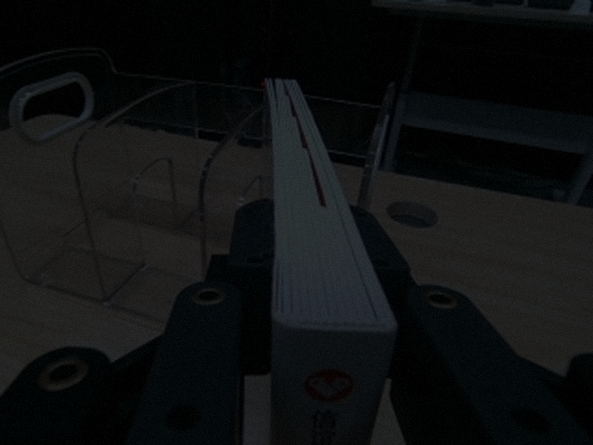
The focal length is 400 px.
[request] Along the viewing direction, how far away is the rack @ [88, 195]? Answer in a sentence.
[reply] The distance between the lens and the rack @ [88, 195] is 9.0 in.
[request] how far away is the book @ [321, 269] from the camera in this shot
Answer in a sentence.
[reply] The z-distance from the camera to the book @ [321, 269] is 2.9 in.
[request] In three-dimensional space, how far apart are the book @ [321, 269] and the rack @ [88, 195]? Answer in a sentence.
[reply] The direct distance between the book @ [321, 269] and the rack @ [88, 195] works out to 8.0 in.
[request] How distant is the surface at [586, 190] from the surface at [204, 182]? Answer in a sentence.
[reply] A string stretched from the surface at [204, 182] to the surface at [586, 190] would measure 82.6 in.
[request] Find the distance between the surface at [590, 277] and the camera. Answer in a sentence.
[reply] The camera sees the surface at [590, 277] at a depth of 13.6 in.
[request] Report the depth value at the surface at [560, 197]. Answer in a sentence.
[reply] Looking through the camera, the surface at [560, 197] is about 67.8 in away.
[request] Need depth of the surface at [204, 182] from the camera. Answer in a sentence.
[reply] The distance between the lens and the surface at [204, 182] is 7.8 in.
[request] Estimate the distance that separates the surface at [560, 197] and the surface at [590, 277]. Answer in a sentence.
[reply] From the surface at [560, 197] to the surface at [590, 277] it is 63.8 in.
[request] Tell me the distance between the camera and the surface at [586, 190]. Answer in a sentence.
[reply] The distance between the camera and the surface at [586, 190] comes out to 72.3 in.
